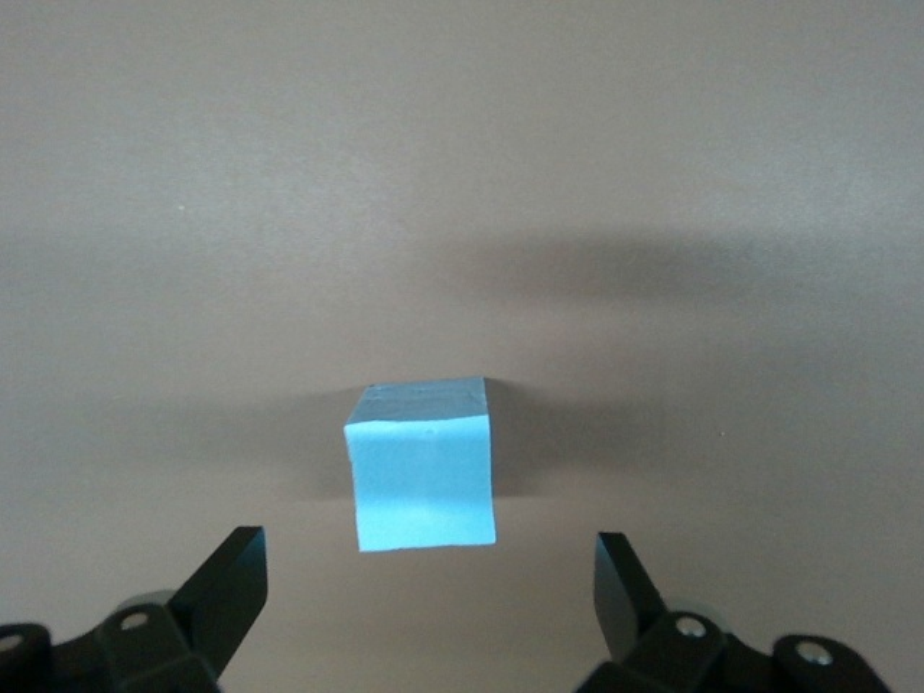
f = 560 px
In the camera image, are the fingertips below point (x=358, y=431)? yes
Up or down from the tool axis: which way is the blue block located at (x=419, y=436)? up
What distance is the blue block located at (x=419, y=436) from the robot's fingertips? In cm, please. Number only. 7.4
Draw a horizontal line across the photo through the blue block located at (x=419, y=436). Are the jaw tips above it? no
